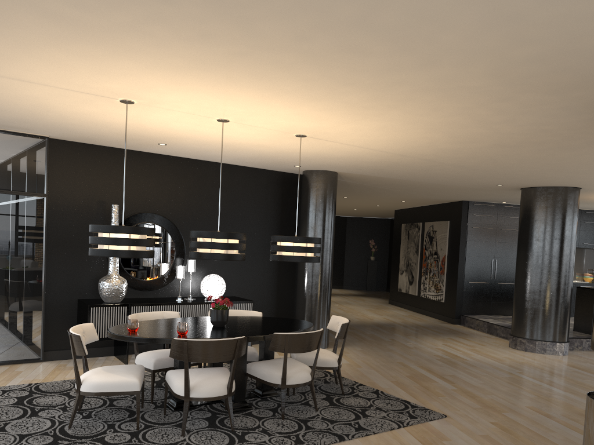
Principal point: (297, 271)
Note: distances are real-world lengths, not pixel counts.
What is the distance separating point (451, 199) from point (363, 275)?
8337 mm

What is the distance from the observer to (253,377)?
484 centimetres

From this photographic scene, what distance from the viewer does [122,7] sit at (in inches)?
101

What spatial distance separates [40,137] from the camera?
6.08 m

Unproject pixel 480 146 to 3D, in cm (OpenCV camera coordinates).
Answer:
(195, -133, 545)

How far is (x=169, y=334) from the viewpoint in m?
4.42

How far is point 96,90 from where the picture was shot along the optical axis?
4.05m

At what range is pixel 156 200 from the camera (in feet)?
22.9

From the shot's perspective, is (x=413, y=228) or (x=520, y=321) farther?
(x=413, y=228)

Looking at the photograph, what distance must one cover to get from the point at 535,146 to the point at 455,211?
244 inches

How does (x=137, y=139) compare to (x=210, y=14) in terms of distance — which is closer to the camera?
(x=210, y=14)

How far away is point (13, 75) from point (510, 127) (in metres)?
4.09

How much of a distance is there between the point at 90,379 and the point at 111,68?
2.40m

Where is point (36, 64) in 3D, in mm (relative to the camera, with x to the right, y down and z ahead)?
(-1774, -1416, 3491)

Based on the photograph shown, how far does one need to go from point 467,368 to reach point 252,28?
570 centimetres

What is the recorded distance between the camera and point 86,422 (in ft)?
14.1

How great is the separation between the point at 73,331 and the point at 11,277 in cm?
244

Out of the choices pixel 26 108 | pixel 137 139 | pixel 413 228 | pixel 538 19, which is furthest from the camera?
pixel 413 228

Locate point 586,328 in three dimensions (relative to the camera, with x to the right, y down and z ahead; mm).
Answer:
(5300, 1041, 9385)

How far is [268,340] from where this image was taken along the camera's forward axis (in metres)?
5.24

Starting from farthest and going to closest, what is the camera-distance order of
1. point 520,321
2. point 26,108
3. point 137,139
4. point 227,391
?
point 520,321, point 137,139, point 26,108, point 227,391

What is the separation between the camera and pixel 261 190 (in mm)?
7900

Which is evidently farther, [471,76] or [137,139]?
[137,139]
